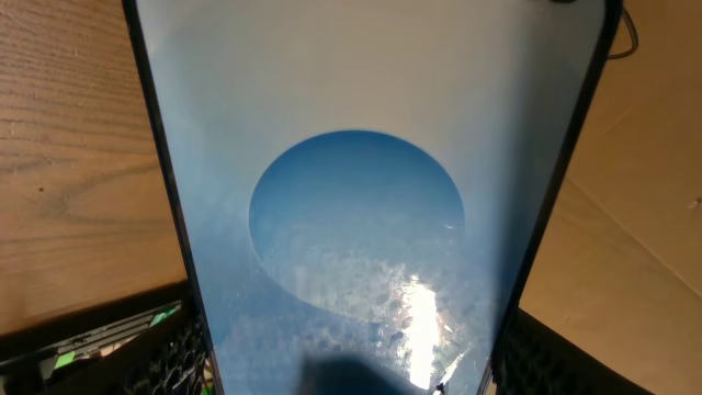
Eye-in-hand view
Question: tool tip to the phone, in tool frame
Measure in cm. A rough figure will do.
Answer: 0 centimetres to the right, 6 centimetres up, 0 centimetres back

